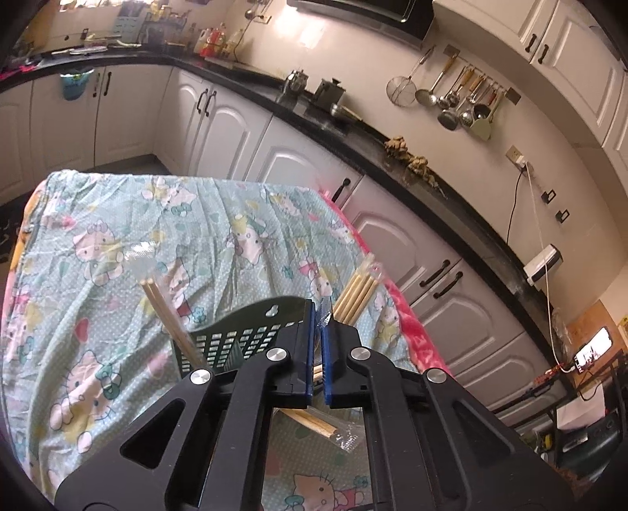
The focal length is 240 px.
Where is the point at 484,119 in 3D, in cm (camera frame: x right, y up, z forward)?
(75.7, 58.1, 75.5)

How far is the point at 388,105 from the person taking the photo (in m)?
1.01

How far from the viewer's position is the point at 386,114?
1.04 metres

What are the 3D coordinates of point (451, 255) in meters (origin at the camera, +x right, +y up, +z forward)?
(0.408, -0.014, 0.637)

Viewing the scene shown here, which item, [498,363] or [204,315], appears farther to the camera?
[498,363]

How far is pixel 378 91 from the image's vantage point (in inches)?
39.39

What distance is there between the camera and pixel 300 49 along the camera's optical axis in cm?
106.6

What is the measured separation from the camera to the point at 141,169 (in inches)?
43.19

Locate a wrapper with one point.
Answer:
[324, 315]

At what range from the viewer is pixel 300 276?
447mm

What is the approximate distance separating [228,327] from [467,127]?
4.035 feet

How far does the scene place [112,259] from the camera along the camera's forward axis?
26.9 centimetres

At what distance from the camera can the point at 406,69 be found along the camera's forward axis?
883 mm

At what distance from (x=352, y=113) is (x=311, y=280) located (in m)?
0.81

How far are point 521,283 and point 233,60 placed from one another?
2.10 metres

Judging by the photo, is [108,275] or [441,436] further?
[108,275]

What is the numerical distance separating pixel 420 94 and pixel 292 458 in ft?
4.34

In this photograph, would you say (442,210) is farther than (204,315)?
Yes
